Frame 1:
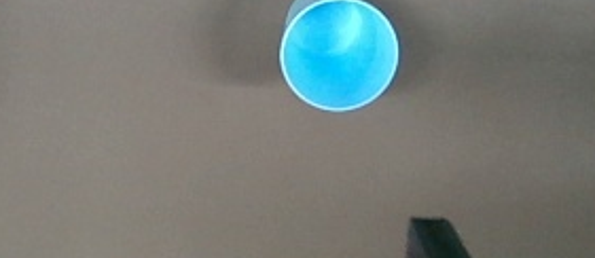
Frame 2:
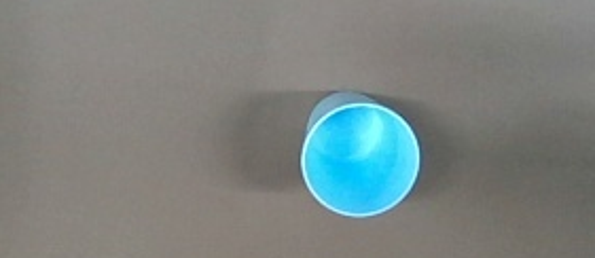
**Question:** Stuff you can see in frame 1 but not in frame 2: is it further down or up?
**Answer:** Down

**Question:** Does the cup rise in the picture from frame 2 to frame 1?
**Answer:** Yes

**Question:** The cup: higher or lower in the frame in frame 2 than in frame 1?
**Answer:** Lower

